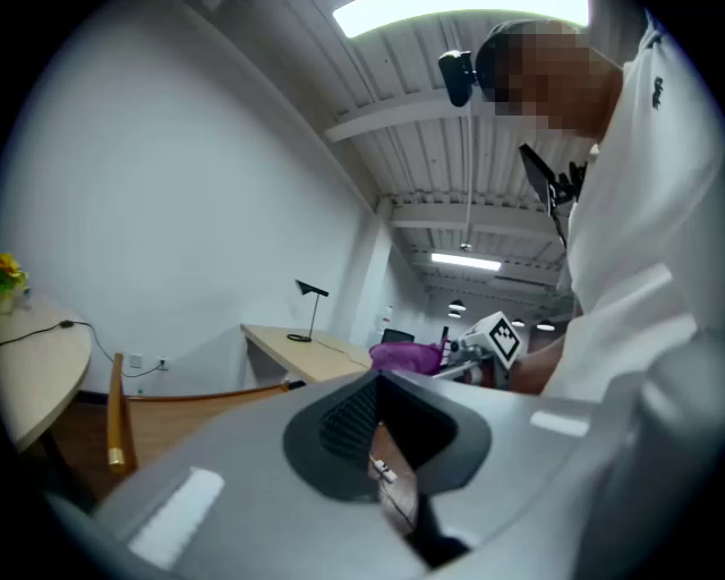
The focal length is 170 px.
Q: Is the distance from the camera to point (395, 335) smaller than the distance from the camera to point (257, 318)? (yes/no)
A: No
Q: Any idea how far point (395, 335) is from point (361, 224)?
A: 1.66 m
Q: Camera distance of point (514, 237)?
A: 2.43 m
